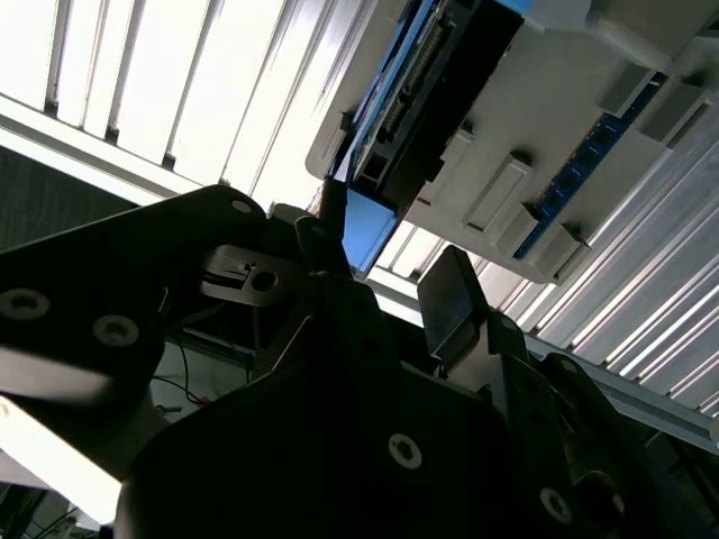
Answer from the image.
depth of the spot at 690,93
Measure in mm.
256 millimetres.
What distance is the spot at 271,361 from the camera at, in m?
0.100 metres.
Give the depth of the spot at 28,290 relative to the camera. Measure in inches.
2.6 inches.
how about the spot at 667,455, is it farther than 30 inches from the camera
Yes.
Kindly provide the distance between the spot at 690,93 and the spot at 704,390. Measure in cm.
28.9 centimetres.
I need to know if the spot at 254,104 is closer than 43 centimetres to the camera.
Yes.
